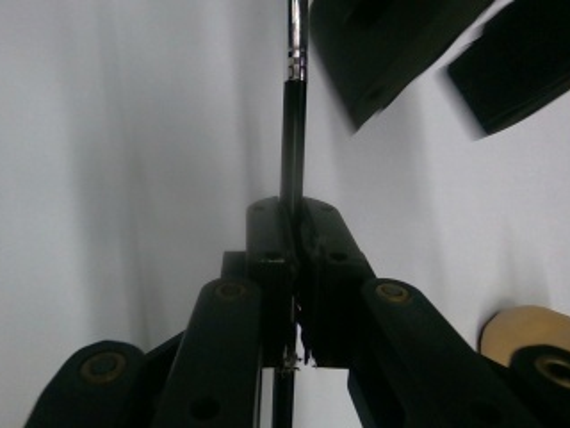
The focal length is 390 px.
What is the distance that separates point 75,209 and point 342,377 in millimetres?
142

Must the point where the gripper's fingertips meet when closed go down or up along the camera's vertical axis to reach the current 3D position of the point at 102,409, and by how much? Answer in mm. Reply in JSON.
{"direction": "down", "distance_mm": 18}

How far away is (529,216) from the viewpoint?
0.980 feet

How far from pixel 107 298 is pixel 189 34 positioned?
10.9cm

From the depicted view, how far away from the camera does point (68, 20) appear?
0.129 metres

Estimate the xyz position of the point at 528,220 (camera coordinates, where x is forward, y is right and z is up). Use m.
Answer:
(0.297, 0.176, -0.005)

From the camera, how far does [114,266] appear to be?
0.439 feet

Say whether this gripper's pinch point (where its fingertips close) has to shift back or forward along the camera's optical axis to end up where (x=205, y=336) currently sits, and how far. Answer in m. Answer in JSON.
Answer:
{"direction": "back", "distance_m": 0.055}

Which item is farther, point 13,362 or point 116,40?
point 116,40

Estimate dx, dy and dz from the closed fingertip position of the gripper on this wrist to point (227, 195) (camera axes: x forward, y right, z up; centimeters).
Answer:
(4.8, -2.3, 1.4)

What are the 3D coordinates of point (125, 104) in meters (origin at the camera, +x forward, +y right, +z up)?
(0.139, -0.059, 0.041)

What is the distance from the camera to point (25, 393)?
0.116 metres

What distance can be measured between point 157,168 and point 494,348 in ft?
0.715

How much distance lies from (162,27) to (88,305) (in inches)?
4.31

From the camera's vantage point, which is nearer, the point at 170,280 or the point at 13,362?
the point at 13,362

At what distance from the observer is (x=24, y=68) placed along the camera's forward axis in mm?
121

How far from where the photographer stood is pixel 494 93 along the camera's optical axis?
10.3cm

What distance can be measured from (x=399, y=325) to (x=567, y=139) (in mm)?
360

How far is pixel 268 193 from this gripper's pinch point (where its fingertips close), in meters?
0.062

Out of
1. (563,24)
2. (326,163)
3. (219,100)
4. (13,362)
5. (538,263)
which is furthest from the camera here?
(538,263)

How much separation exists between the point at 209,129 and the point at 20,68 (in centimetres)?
6.9

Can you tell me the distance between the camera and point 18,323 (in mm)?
116

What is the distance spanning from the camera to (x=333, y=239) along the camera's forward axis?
0.083 m

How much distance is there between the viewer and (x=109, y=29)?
137mm

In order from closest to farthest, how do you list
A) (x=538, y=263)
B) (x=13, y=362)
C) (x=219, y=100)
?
(x=13, y=362) → (x=219, y=100) → (x=538, y=263)

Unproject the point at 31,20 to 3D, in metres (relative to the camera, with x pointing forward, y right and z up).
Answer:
(0.123, -0.086, 0.066)

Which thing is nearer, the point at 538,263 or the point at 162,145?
the point at 162,145
